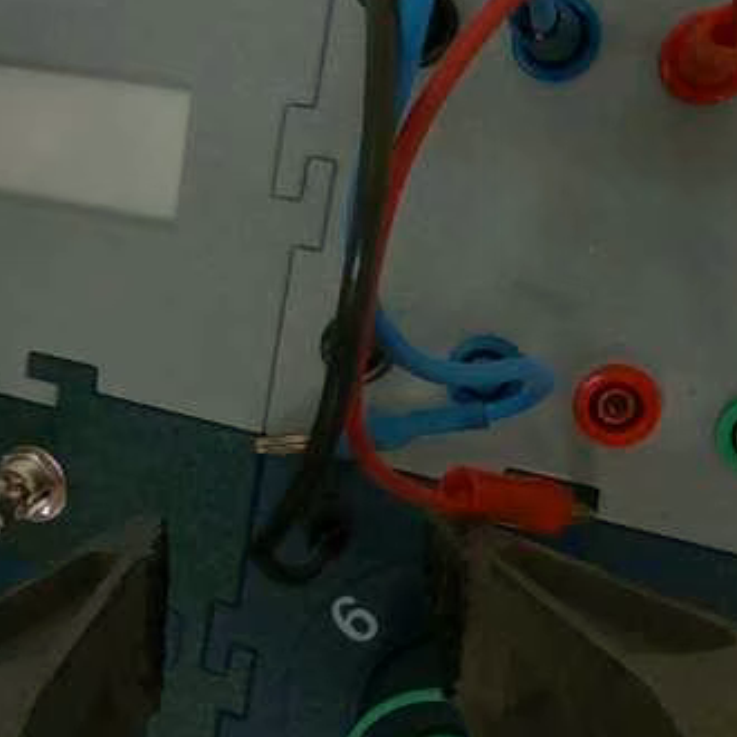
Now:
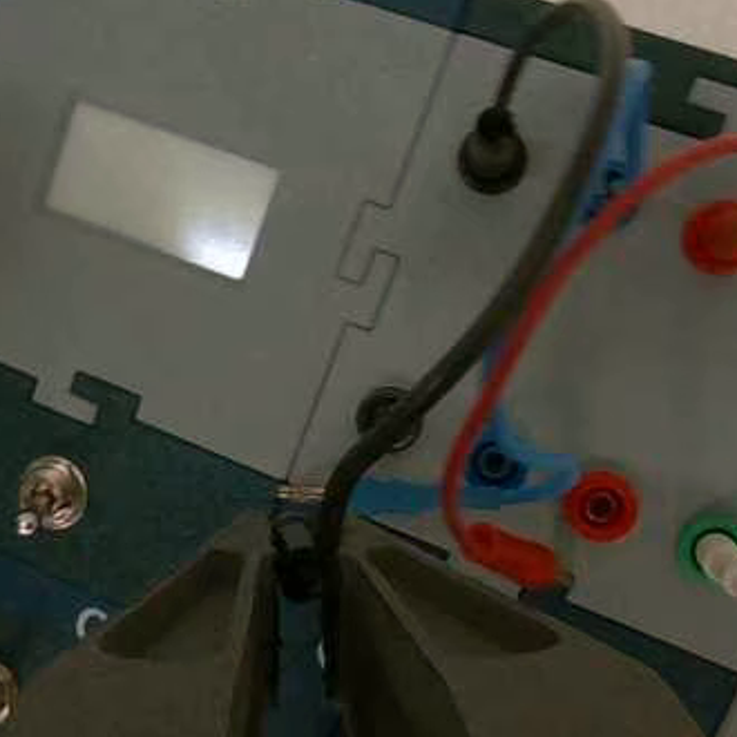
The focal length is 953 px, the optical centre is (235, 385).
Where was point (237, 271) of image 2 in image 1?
[168, 211]
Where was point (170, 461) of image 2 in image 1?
[141, 431]
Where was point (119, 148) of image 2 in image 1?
[23, 104]
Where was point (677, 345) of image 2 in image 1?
[676, 199]
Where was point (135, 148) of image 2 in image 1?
[37, 100]
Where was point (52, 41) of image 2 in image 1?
out of view
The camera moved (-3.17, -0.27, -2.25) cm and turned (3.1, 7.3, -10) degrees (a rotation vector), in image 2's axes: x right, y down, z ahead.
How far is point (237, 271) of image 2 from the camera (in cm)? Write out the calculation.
In image 1: (168, 211)
Lens distortion: small
Without the rotation = (168, 211) rotated by (-3.1, -7.3, 10) degrees = (73, 242)
Shift in x = 73 - 237 = -164 px
Pixels from centre = 73 - 235 = -162 px
Depth = (focal length * move right - pixels from centre * move ahead) / shift = (953 * (-3.17) - (-162) * (-2.25)) / (-164) = (-3021.01 - 364.5) / (-164) = -3385.51 / (-164) = 20.6 cm
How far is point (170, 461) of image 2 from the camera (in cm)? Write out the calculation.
In image 1: (141, 431)
Lens distortion: small
Without the rotation = (141, 431) rotated by (-3.1, -7.3, 10) degrees = (5, 456)
Shift in x = 5 - 170 = -165 px
Pixels from centre = 5 - 235 = -230 px
Depth = (focal length * move right - pixels from centre * move ahead) / shift = (953 * (-3.17) - (-230) * (-2.25)) / (-165) = (-3021.01 - 517.5) / (-165) = -3538.51 / (-165) = 21.4 cm
